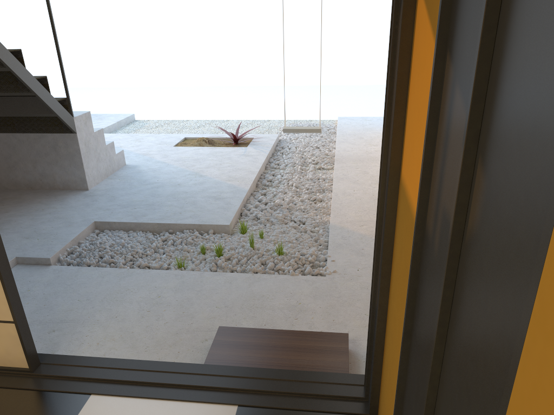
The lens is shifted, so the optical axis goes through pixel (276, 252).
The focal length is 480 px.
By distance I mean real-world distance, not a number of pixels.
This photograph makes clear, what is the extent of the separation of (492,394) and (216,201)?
402 cm

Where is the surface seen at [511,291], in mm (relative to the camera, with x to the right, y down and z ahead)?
(283, 47, 577)

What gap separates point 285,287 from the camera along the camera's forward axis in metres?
3.16

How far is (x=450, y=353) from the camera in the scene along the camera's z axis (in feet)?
2.83

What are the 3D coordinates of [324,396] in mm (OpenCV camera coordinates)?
(204, 622, 2056)

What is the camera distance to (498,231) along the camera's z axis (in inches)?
24.9

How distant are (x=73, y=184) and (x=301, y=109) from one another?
909 cm

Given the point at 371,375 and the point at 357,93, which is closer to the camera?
the point at 371,375

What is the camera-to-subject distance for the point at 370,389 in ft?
6.38

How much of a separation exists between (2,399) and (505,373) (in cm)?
219

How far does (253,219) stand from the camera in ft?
14.0

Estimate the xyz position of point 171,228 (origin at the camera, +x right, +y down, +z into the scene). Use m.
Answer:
(-0.90, -0.21, 4.07)

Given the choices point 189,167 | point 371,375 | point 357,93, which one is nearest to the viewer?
point 371,375

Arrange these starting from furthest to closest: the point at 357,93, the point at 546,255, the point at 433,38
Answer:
1. the point at 357,93
2. the point at 433,38
3. the point at 546,255

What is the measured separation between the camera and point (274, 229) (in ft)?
13.4

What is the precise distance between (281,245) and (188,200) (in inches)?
53.6

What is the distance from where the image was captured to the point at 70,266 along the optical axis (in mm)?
3575

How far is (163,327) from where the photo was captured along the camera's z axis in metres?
2.79

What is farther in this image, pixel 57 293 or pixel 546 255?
pixel 57 293

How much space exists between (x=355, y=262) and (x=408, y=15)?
7.48 ft

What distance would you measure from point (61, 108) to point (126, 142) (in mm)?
2364

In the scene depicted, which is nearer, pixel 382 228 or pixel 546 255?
pixel 546 255

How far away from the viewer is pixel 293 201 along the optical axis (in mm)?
4678
